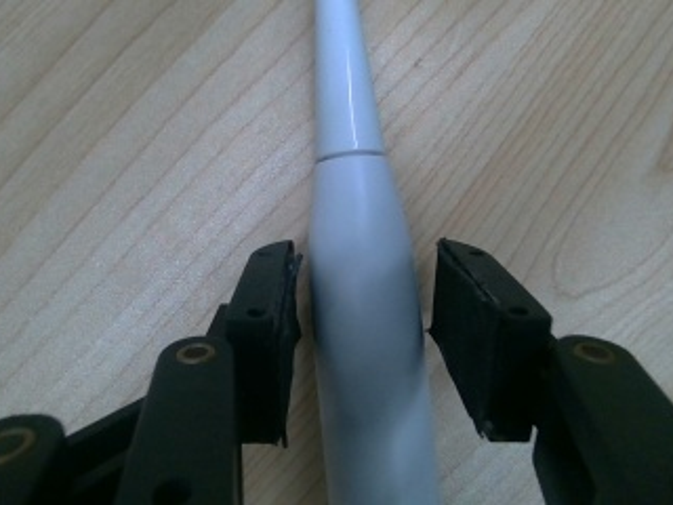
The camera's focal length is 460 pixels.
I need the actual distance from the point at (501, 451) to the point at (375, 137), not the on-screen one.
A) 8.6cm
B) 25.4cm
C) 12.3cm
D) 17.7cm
A

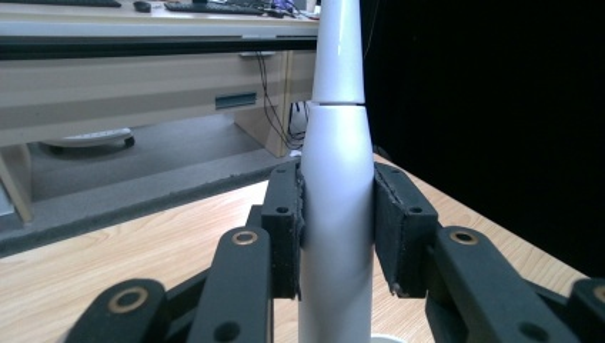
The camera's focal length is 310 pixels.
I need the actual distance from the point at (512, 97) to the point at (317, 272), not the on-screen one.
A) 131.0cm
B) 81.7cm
B

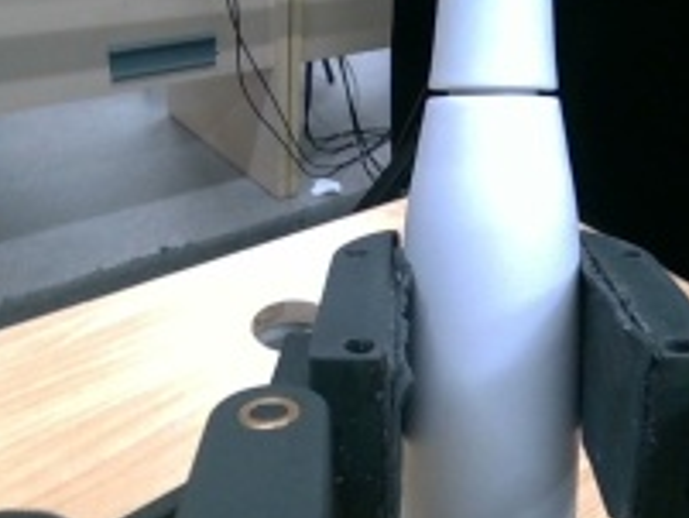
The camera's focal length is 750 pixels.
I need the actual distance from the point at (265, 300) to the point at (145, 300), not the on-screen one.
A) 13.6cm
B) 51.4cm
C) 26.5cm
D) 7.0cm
D

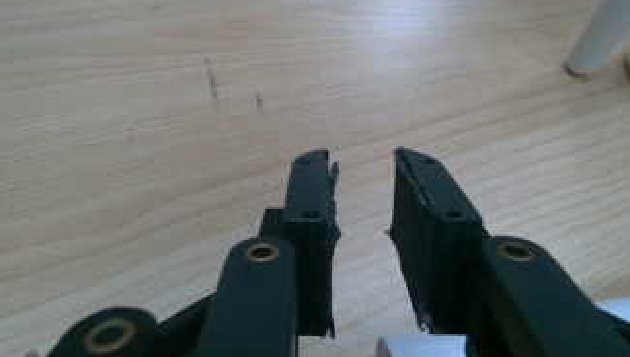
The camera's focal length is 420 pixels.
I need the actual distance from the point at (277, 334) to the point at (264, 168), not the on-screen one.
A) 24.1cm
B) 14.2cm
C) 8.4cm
B

